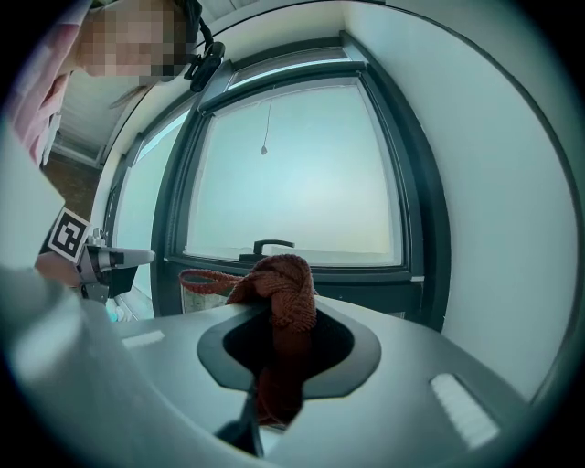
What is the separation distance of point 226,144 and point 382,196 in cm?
66.8

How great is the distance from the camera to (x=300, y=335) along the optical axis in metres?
0.07

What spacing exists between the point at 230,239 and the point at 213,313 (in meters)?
0.44

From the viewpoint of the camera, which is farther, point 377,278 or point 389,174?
point 389,174

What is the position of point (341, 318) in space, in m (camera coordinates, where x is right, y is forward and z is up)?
(0.026, 0.063, -0.047)

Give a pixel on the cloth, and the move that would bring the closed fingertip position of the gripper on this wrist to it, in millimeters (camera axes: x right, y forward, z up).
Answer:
(280, 294), offset (1, -30, 14)

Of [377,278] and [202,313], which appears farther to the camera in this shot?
[377,278]

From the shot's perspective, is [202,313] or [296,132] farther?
[296,132]

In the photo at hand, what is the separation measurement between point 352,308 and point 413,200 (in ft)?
1.08

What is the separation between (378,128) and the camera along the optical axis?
1.134 feet

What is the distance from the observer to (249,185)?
1.568ft

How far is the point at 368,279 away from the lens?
0.27 metres

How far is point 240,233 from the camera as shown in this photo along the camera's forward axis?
0.46 metres

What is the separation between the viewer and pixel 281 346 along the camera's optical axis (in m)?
0.07

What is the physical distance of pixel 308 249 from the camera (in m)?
0.39

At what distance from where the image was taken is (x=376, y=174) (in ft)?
1.21

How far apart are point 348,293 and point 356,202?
250 mm

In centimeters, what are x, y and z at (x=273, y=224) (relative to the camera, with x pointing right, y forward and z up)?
(-5.5, 43.1, 1.5)
